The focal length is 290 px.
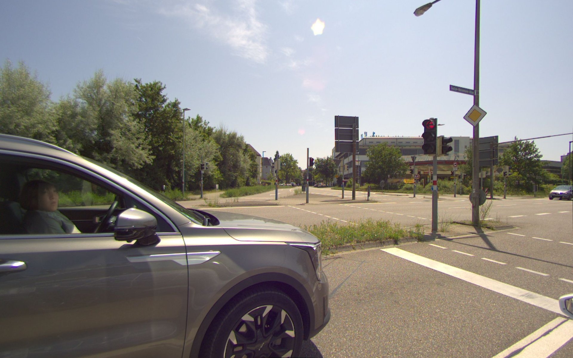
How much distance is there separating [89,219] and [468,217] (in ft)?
40.7

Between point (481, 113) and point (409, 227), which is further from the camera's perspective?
point (481, 113)

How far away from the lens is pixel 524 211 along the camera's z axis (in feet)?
49.9

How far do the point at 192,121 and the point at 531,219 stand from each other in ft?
109

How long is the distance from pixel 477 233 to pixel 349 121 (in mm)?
17241

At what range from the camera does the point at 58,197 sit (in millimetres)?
2498

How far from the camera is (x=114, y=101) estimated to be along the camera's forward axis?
70.1 ft

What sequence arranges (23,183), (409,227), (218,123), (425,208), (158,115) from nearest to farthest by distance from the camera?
(23,183) < (409,227) < (425,208) < (158,115) < (218,123)

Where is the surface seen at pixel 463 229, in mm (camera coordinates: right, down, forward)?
(5526, 1471, 9319)

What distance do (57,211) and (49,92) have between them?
22.4 metres

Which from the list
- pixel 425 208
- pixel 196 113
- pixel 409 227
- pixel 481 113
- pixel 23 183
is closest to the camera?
pixel 23 183

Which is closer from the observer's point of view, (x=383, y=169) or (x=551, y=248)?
(x=551, y=248)

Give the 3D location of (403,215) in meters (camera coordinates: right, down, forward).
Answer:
(4.90, 1.43, 12.57)

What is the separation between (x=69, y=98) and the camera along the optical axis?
20.9 metres

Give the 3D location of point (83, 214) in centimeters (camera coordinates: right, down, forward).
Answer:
(-201, 31, 288)

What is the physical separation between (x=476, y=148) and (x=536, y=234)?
95.2 feet

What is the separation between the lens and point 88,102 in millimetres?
20984

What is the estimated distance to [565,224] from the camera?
10.7 meters

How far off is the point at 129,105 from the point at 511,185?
183ft

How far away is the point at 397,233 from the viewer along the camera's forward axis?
771cm

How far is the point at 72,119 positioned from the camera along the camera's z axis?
2075 cm

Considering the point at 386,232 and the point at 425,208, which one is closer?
the point at 386,232

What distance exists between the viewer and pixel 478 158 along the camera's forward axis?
33460mm
